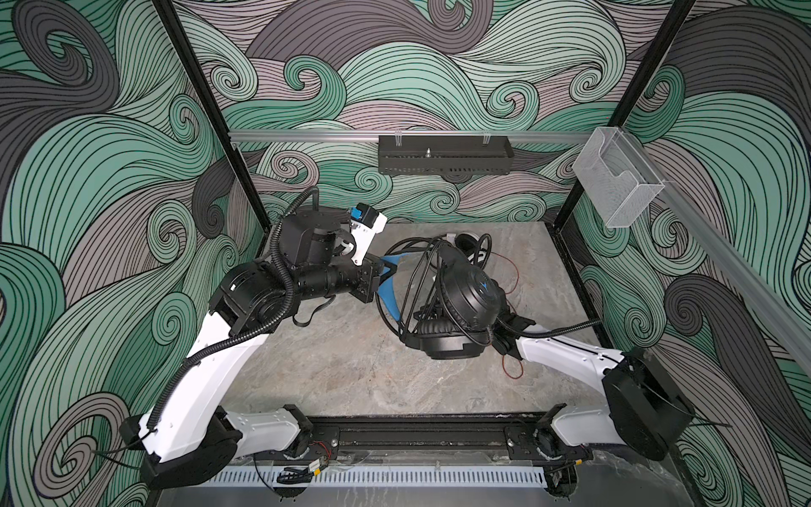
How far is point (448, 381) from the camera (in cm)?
85.1
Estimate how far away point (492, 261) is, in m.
1.130
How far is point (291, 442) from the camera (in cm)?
62.8
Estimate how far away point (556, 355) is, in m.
0.538
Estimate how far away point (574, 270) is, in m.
1.176
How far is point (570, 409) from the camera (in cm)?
63.4
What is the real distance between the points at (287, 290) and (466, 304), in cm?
22.3
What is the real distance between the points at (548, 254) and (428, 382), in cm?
67.5
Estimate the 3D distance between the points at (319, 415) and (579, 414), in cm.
60.1
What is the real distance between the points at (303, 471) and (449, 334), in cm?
59.5
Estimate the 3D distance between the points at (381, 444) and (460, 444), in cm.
19.5
